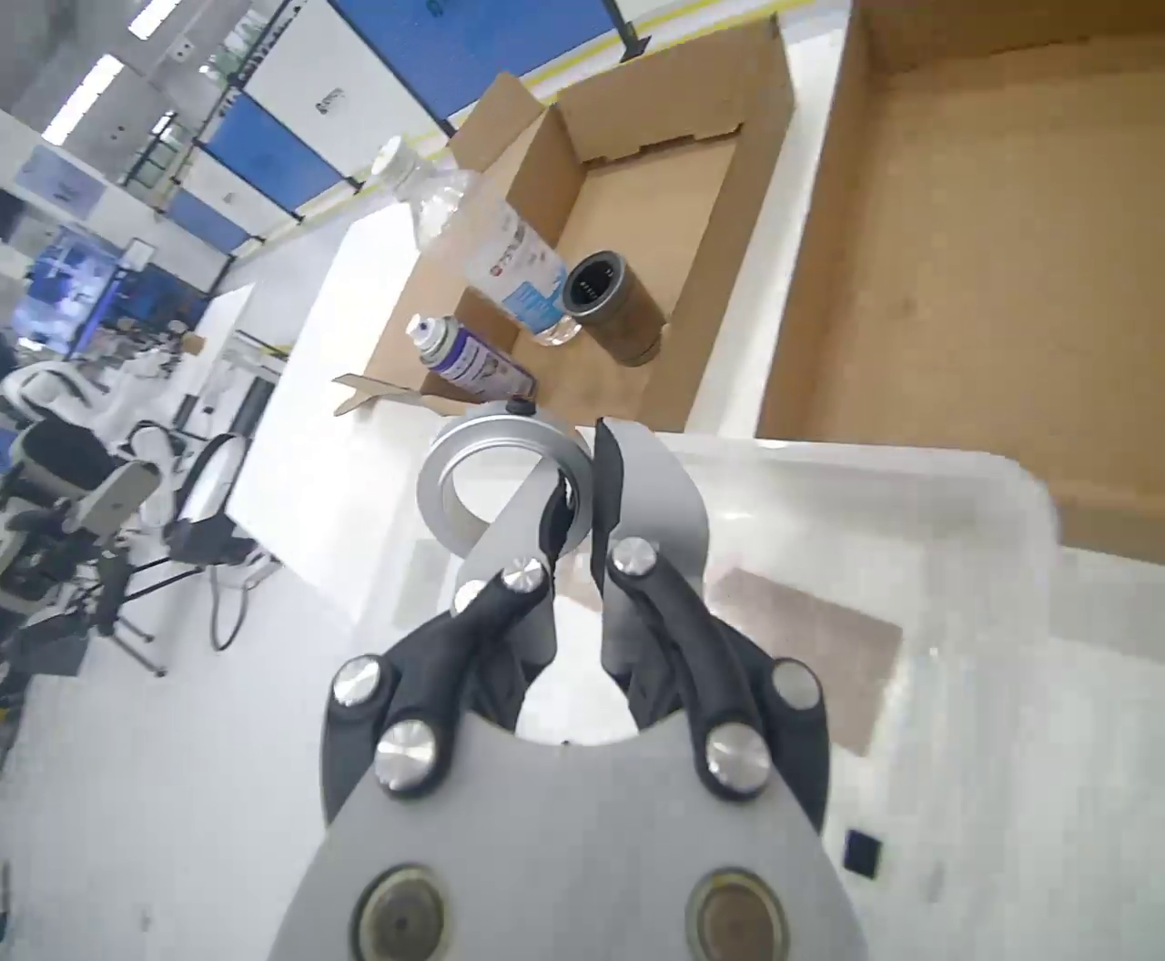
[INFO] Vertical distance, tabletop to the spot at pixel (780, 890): 19.5 cm
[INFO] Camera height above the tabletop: 25.8 cm
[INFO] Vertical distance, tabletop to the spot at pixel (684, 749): 19.2 cm
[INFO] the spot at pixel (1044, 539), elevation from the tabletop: 9.7 cm
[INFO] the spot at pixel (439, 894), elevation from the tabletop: 21.6 cm
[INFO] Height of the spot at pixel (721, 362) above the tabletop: 0.0 cm
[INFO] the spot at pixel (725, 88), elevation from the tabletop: 3.9 cm
